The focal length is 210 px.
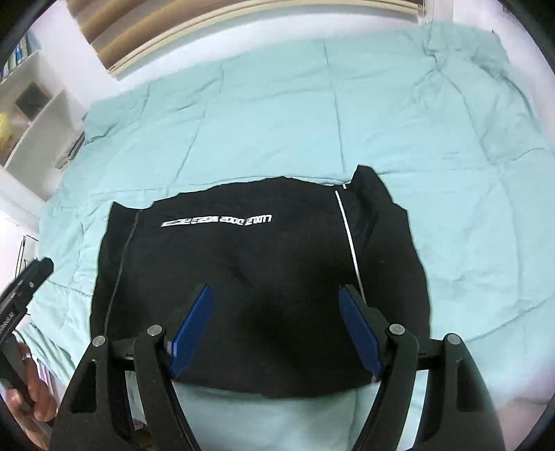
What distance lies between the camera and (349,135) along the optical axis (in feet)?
1.27

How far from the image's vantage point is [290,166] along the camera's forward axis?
1.274 ft

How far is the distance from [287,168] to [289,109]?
0.20 meters

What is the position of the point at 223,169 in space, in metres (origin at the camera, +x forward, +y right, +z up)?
(0.425, -0.108, 0.129)

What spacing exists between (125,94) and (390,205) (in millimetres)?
1183

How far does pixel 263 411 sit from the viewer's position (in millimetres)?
221

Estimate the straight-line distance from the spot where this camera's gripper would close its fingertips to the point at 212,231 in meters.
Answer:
0.16

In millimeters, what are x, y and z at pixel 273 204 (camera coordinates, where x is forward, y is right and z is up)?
(274, -3, 35)

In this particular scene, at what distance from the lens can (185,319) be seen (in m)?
0.08

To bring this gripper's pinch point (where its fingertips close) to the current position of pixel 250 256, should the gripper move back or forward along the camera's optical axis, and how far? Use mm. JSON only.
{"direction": "forward", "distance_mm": 113}

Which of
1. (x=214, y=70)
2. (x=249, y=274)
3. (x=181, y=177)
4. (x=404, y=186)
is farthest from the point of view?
(x=214, y=70)

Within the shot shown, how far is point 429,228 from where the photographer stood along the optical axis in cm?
28.7

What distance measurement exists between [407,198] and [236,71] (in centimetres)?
67.6

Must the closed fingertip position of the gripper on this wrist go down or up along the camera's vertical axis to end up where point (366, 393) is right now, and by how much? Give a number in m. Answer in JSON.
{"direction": "down", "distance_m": 0.192}

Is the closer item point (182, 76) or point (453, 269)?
point (453, 269)

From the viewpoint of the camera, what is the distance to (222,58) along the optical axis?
633 mm

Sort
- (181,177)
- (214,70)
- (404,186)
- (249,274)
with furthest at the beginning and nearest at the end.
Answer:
(214,70), (181,177), (404,186), (249,274)

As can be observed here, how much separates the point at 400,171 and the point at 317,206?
200 mm

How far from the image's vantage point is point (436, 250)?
0.894ft

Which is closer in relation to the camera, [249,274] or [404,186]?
[249,274]

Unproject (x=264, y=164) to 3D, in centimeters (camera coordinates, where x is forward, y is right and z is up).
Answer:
(40.6, -2.3, 13.1)

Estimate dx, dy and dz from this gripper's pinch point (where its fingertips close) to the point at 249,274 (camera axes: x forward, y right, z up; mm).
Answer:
(102, -30, -12)

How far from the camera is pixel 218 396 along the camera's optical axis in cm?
23.6

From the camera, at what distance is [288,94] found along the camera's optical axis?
492 millimetres

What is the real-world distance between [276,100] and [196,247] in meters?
0.44

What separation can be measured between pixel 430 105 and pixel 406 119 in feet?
0.43

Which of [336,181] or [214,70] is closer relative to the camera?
[336,181]
